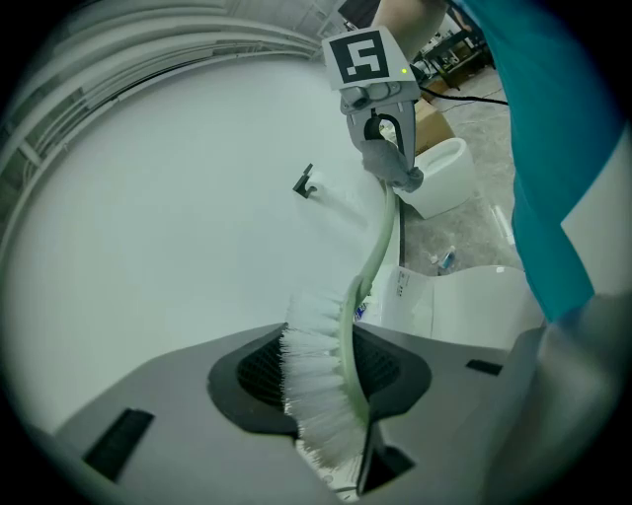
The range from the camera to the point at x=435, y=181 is 88.4 cm.
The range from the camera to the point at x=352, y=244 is 93.2 cm.
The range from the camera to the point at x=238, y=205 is 62.3 cm.
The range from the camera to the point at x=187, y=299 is 43.4 cm.
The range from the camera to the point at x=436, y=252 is 101.5 cm.
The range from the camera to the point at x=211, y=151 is 59.9 cm.
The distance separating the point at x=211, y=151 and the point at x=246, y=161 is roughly 19.7 cm.
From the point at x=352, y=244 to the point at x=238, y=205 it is 68.2 cm.
